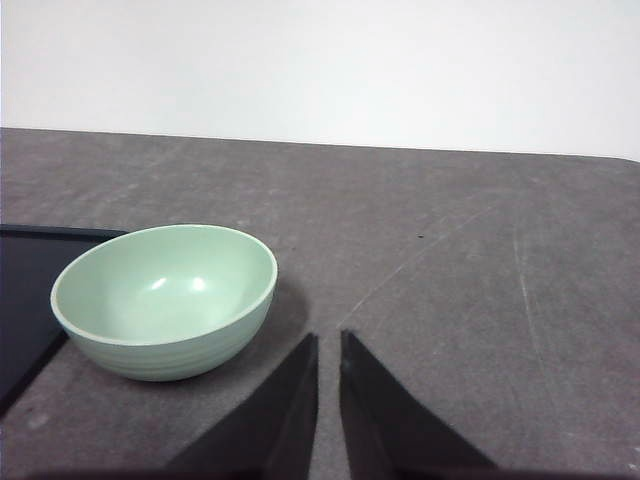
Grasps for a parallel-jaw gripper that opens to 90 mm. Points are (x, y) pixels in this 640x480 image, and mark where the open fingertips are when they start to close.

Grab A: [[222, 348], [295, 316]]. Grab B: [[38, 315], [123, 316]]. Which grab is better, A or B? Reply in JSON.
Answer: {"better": "B", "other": "slips"}

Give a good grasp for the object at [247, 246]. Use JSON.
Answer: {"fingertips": [[18, 363], [132, 317]]}

